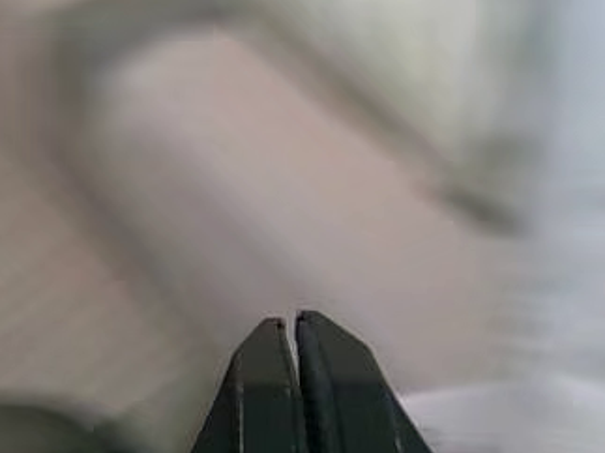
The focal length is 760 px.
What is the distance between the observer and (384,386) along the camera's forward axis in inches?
3.39

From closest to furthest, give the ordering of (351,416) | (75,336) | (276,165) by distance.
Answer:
(351,416) < (276,165) < (75,336)

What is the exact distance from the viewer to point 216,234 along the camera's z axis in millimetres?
302

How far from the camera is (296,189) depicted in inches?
10.82

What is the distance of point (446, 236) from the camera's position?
9.66 inches

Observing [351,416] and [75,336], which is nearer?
[351,416]

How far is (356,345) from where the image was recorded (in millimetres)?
93

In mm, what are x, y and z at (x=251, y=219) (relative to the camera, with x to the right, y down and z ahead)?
(-20, -2, 281)

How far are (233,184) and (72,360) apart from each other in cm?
59.8

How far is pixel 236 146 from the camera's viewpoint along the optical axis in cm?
29.8

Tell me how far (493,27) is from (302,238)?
9.3 cm

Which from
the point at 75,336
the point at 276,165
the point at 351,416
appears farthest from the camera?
the point at 75,336

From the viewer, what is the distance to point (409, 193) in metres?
0.258

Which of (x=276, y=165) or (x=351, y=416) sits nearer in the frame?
(x=351, y=416)

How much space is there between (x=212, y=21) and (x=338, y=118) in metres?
0.094

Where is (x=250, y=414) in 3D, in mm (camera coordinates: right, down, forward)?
(-6, 20, 81)

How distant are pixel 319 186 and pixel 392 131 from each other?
32mm

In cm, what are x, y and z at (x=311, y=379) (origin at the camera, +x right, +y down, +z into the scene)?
(0.1, 1.8, 8.8)

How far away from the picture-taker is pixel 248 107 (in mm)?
305

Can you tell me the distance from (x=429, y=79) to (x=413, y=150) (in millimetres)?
36

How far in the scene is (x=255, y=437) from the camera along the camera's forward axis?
78 mm

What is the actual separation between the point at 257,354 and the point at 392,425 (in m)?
0.019
